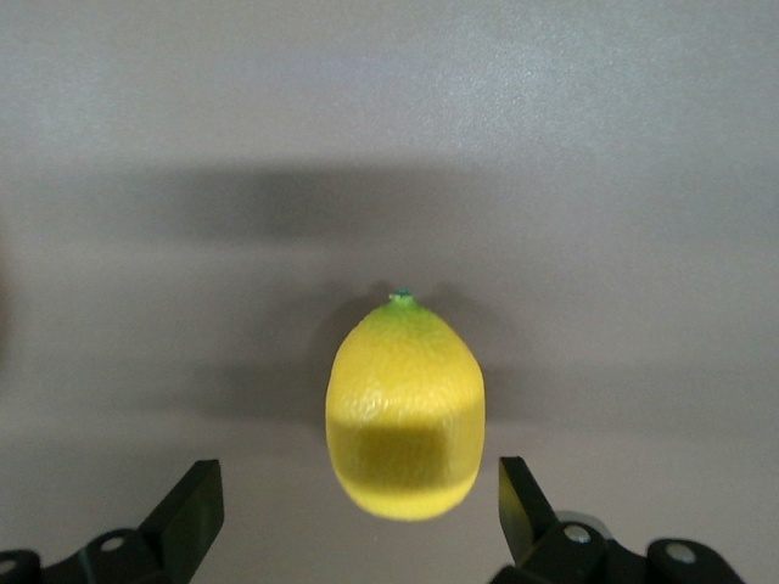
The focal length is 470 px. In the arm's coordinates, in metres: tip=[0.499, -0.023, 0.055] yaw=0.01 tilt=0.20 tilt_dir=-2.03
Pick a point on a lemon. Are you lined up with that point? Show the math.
Lemon: at (404, 406)
Going straight down, the gripper lands at: (362, 460)
Error right in the image: about 0.015 m
Error up in the image: about 0.021 m
Image right, in the arm's axes = (cos(yaw), sin(yaw)) = (cos(0.01), sin(0.01)) = (1.000, 0.010)
Image up, in the arm's axes = (-sin(yaw), cos(yaw)) = (-0.010, 1.000)
Move = error right * image right + error up * image up = 0.015 * (1.000, 0.010) + 0.021 * (-0.010, 1.000) = (0.015, 0.021) m
Goal = tip + move = (0.499, -0.023) + (0.015, 0.021) = (0.514, -0.002) m
Distance to move = sqrt(0.015^2 + 0.021^2) = 0.026 m
Lined up (within 0.02 m)? 0.026 >= 0.02, so no
